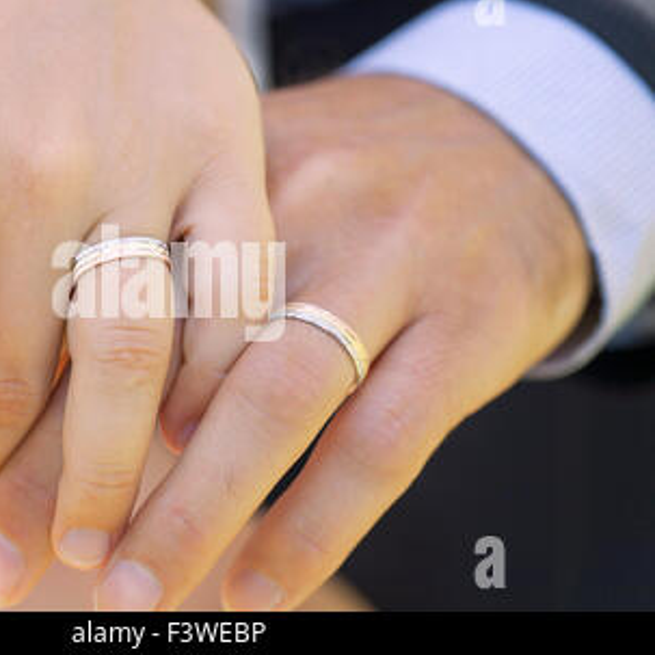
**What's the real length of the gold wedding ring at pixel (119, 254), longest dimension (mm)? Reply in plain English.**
Along its longest axis, the gold wedding ring at pixel (119, 254) measures 19 millimeters.

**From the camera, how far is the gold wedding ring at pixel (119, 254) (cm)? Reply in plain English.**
The depth of the gold wedding ring at pixel (119, 254) is 30.9 centimeters.

